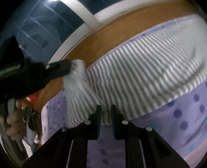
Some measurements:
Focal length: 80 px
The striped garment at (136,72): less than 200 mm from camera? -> yes
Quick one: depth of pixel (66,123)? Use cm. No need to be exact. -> 15 cm
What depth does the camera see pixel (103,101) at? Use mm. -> 132 mm
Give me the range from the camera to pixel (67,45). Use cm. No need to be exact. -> 26 cm
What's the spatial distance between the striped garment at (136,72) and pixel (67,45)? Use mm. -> 285 mm
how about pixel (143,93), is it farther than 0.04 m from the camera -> yes
